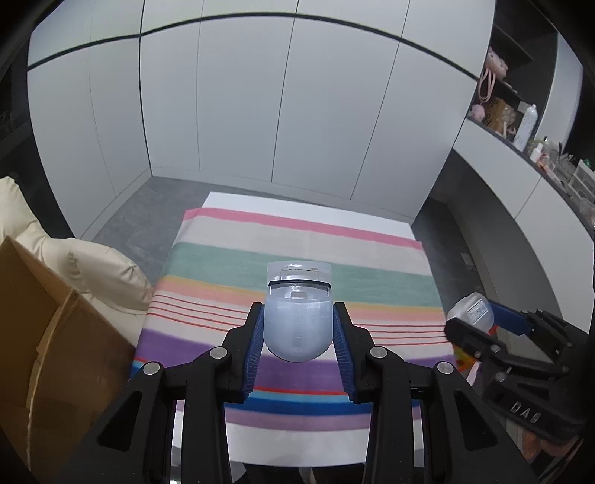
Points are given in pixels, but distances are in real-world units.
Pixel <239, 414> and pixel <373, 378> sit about 10.6 inches from each other.
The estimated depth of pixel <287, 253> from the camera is 17.6 inches.
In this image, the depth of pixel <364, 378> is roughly 2.7 inches.
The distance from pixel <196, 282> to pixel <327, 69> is 39.8 inches.
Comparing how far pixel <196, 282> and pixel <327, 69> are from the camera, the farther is pixel <327, 69>.
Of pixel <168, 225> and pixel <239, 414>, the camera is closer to pixel <239, 414>.
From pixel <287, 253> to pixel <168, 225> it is 36.1 inches.
